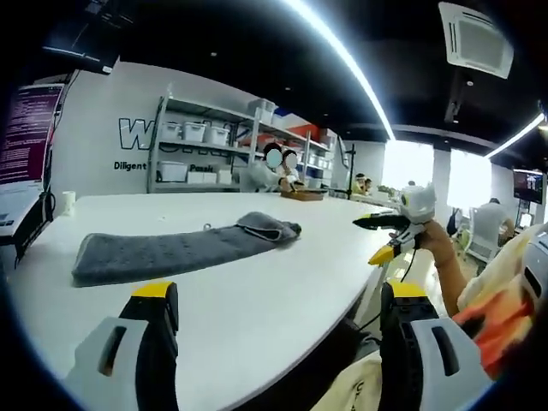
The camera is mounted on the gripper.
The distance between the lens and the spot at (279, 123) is 3.2 meters.
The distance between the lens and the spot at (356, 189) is 4.0 meters.
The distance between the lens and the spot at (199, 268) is 0.3 meters.
